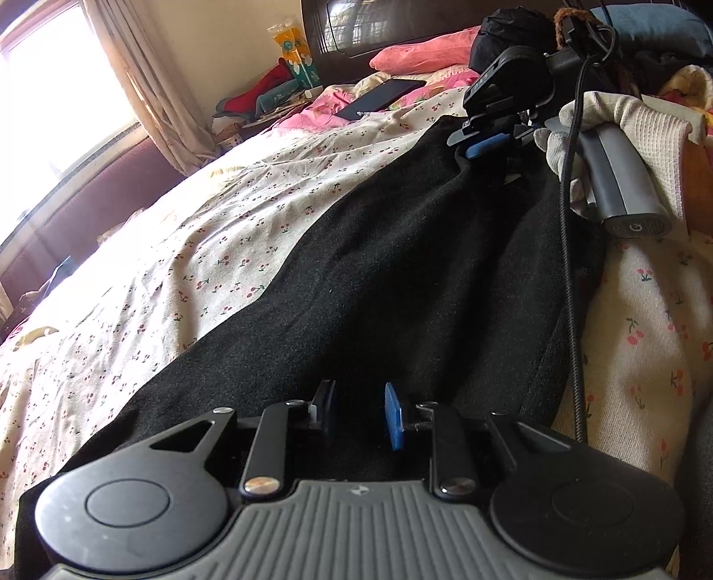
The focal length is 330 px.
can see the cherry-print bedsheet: Yes
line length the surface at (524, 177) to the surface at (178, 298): 35.8 centimetres
